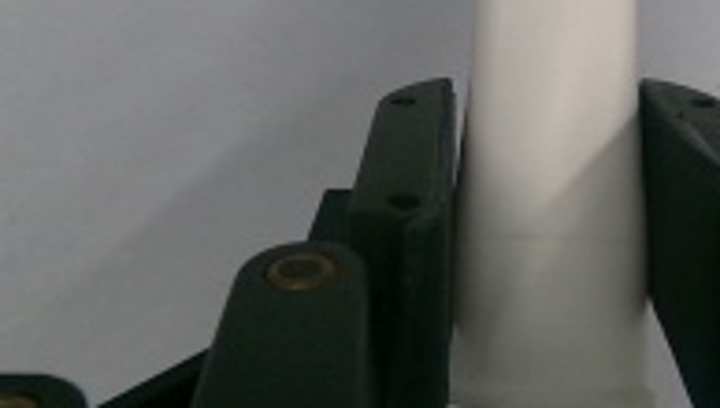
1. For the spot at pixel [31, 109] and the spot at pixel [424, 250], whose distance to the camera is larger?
the spot at pixel [31, 109]
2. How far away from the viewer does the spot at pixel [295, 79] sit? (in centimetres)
14.5 cm
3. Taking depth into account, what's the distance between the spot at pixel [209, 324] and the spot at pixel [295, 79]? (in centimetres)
4.4 cm
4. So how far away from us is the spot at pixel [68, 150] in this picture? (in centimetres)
14.7 cm
